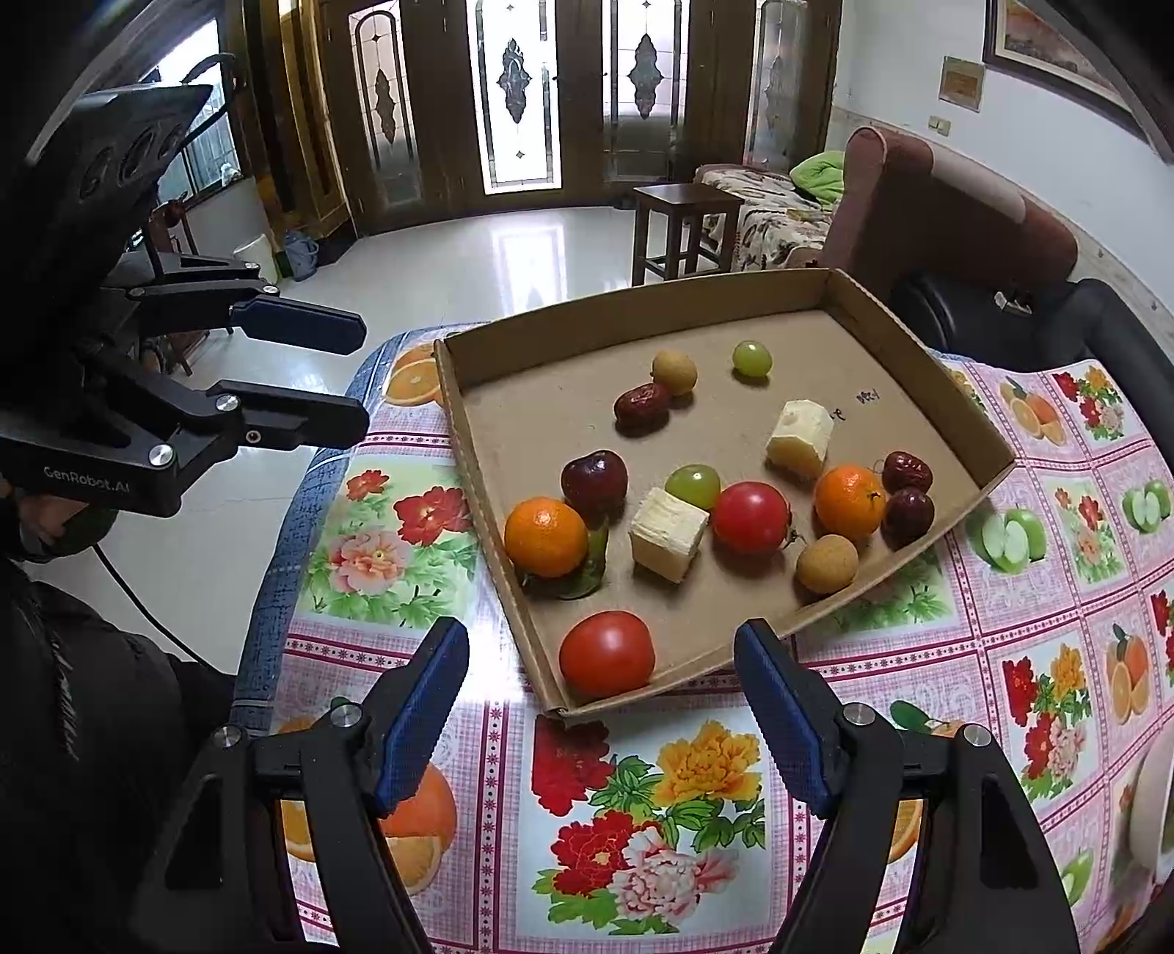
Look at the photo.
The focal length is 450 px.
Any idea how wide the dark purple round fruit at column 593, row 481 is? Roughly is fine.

That'd be about 30 millimeters.

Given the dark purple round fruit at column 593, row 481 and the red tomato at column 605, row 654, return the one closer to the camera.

The red tomato, by the look of it.

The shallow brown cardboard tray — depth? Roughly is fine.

Around 259 millimeters.

